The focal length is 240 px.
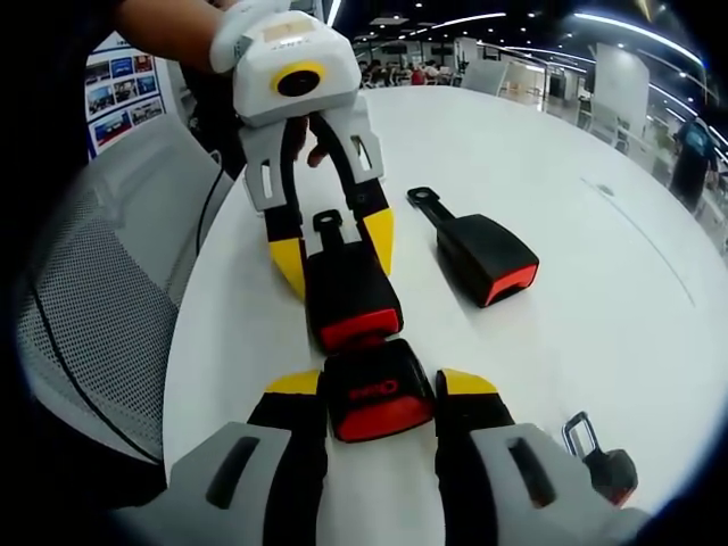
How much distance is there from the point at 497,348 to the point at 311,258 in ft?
0.46

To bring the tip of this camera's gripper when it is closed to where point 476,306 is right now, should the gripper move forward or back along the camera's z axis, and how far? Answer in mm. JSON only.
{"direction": "forward", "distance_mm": 25}

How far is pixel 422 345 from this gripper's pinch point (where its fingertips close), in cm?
3.3

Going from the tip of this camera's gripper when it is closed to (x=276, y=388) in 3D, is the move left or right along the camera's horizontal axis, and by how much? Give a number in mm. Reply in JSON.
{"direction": "left", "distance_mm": 43}

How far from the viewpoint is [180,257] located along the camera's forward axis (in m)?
0.28

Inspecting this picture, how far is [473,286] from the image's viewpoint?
0.15m

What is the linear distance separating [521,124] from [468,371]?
70.0 centimetres

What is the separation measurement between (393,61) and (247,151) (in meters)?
5.84

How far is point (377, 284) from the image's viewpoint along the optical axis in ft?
0.46

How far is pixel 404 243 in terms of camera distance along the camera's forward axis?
20.1 centimetres

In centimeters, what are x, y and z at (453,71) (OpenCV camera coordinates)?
(178.6, -429.4, 371.4)

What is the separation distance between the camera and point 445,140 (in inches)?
14.91

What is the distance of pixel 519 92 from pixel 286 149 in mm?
6333

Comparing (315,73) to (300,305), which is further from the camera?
(300,305)

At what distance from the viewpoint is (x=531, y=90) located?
11.328ft

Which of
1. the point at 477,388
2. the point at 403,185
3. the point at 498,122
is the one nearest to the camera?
the point at 477,388

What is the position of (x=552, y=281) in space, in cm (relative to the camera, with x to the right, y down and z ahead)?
(14.4, 1.1, 15.2)

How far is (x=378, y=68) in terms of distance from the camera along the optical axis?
394.2cm

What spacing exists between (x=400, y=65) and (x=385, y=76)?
0.50 meters

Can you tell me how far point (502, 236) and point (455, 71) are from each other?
5.82m

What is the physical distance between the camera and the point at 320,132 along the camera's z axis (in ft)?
0.50

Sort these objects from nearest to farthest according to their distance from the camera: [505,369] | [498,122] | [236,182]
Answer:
1. [505,369]
2. [236,182]
3. [498,122]

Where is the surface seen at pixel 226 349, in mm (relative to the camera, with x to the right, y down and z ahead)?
(-107, 61, 148)

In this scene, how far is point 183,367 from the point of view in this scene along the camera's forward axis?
137 millimetres

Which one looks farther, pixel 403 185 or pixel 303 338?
pixel 403 185

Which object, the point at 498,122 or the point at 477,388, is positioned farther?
the point at 498,122

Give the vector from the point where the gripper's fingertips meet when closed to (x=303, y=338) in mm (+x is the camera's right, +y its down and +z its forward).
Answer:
(-49, -15, 25)
